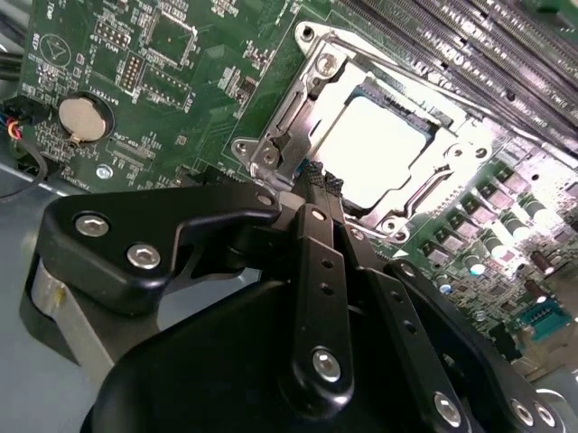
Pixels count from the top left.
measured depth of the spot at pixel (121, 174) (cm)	17.5
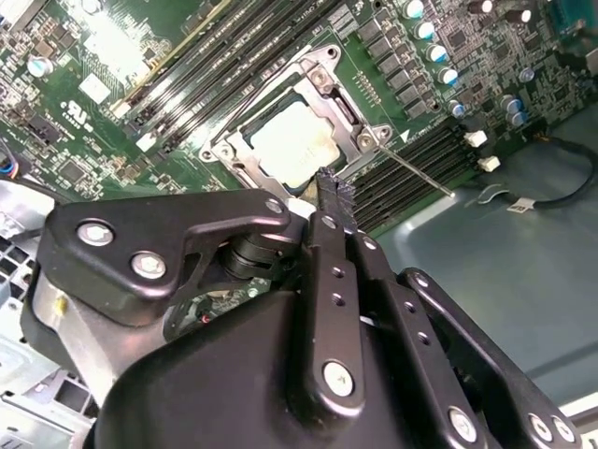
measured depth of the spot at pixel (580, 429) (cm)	12.7
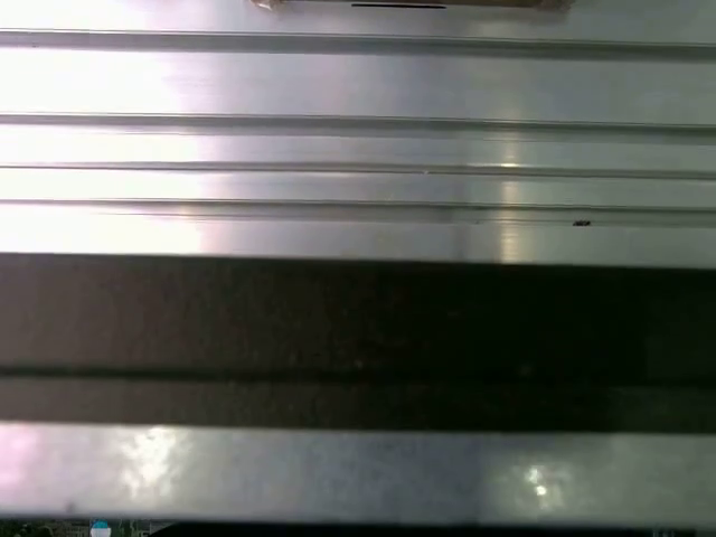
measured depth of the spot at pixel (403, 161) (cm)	21.4
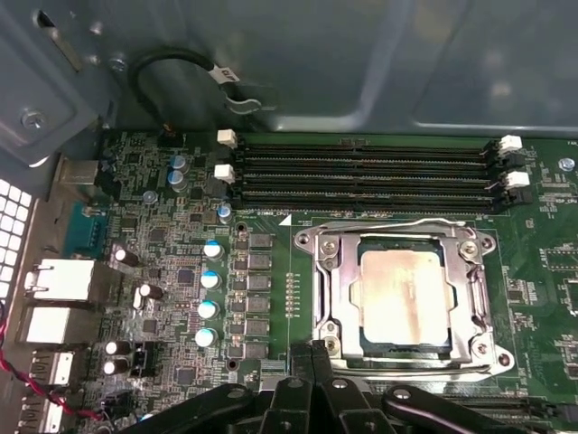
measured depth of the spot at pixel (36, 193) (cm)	15.2
